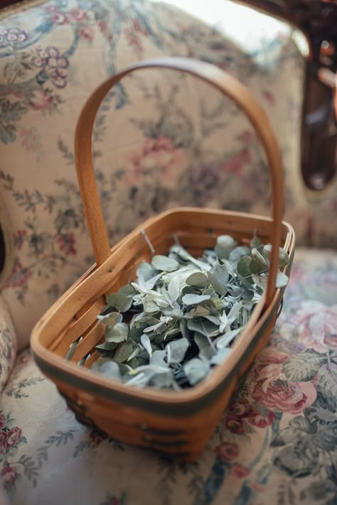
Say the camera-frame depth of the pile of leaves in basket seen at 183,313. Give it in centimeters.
61.0 cm

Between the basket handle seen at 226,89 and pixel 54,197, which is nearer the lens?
the basket handle seen at 226,89

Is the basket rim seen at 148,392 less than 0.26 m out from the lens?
nope

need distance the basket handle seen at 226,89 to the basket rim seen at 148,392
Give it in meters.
0.262 m

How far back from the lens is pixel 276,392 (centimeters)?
61.0 cm

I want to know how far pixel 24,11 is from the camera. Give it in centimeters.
66.6 cm

